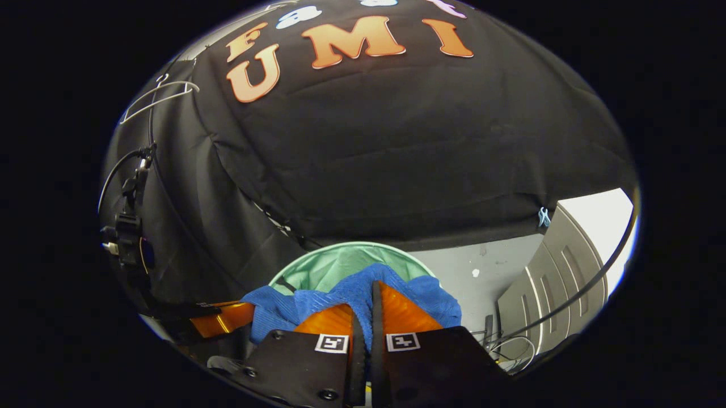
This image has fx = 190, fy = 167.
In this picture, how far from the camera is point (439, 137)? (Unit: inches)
25 inches

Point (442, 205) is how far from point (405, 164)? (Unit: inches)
12 inches

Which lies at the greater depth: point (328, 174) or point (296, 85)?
point (328, 174)

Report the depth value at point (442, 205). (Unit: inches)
33 inches

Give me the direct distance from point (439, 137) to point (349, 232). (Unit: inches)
29 inches

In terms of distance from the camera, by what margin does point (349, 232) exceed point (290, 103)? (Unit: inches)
17 inches

